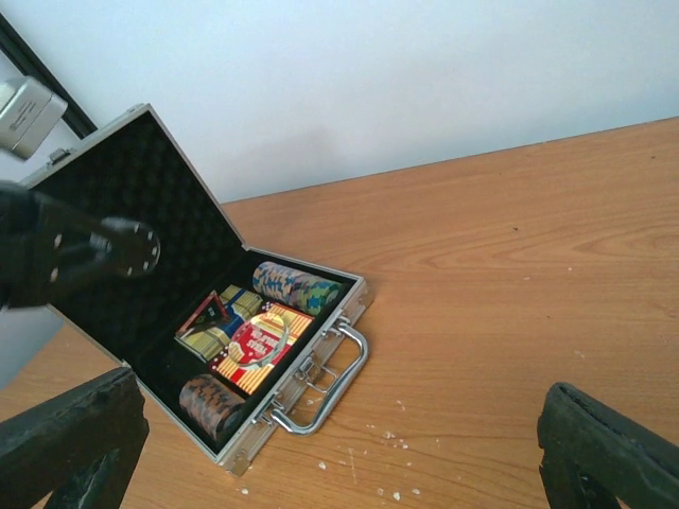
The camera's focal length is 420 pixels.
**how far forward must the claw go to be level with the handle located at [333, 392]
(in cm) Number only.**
18.8

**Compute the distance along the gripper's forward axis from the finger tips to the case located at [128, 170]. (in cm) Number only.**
35.2

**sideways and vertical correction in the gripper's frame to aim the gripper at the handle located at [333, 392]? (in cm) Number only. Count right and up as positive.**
-0.9, -19.7

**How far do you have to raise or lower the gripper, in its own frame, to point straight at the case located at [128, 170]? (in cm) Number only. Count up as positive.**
-5.2

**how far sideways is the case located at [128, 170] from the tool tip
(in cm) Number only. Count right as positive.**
-22.8

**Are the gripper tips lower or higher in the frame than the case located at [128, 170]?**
lower

